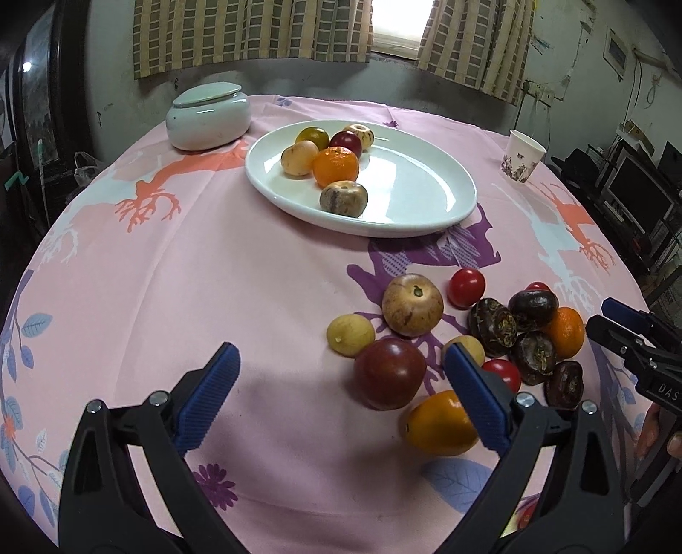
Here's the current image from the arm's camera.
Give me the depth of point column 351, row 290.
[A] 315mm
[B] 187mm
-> B
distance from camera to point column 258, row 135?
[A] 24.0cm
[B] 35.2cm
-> B
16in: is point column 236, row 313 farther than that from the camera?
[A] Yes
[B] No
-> B
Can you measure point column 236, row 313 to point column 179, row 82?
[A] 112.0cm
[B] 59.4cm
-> A
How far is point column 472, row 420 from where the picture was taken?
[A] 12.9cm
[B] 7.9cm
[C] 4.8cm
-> B
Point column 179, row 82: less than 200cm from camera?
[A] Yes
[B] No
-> A
